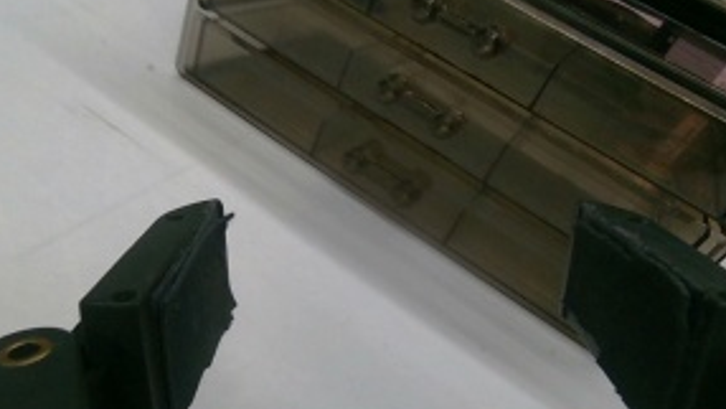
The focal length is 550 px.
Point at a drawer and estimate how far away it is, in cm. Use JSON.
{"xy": [445, 110], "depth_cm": 20.7}
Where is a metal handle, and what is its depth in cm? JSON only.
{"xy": [432, 11], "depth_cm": 19.6}
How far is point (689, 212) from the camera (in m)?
0.183
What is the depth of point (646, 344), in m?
0.080
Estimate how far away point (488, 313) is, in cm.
21.8
